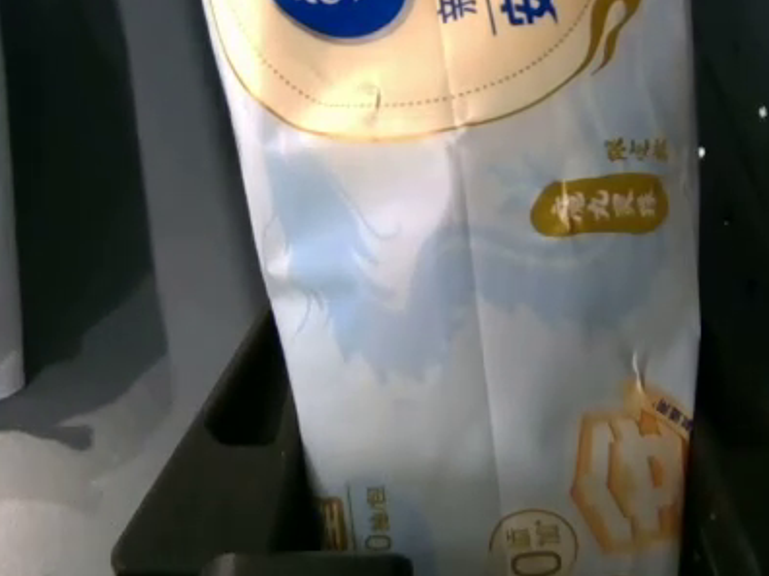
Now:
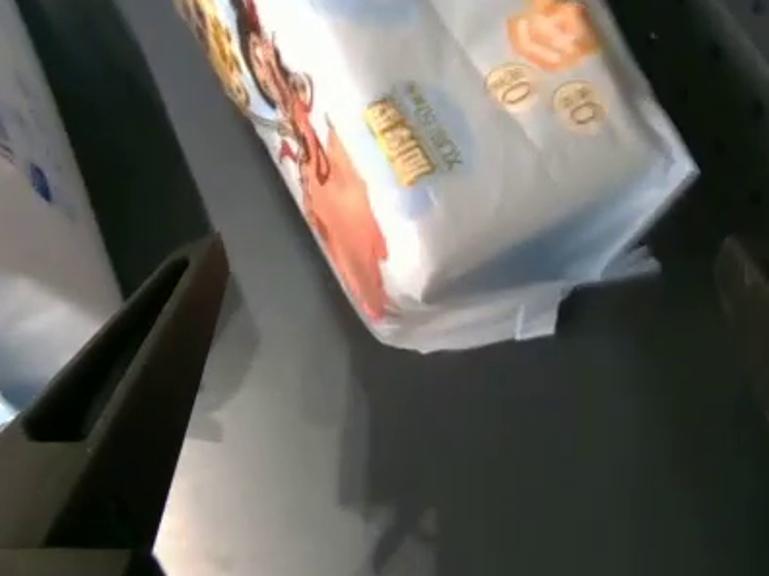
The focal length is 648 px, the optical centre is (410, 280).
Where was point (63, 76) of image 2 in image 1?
[20, 33]
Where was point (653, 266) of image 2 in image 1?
hidden
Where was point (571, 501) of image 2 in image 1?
out of view
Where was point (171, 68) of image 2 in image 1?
[151, 61]
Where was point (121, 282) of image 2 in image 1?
[24, 292]
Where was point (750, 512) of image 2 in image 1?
out of view
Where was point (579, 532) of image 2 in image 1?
out of view
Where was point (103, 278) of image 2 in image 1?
[3, 297]
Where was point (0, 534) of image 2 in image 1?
on the gripper
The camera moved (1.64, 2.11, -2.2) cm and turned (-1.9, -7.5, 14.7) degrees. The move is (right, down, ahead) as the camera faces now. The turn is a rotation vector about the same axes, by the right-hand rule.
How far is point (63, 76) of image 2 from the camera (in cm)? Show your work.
Same point in image 1: (20, 33)
Lens distortion: small
With the camera's turn undone = (20, 33) rotated by (1.9, 7.5, -14.7) degrees = (76, 118)
Shift in y = 118 - 76 = 42 px
Pixels from centre = 118 - 280 = -162 px
Depth = (focal length × move down - pixels from centre × move ahead) / shift = (648 × 2.11 - (-162) × (-2.2)) / 42 = (1367.28 - 356.4) / 42 = 1010.88 / 42 = 24.1 cm
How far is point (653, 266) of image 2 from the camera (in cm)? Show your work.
Same point in image 1: hidden, so can't triangulate
Depth ≈ 22.8 cm
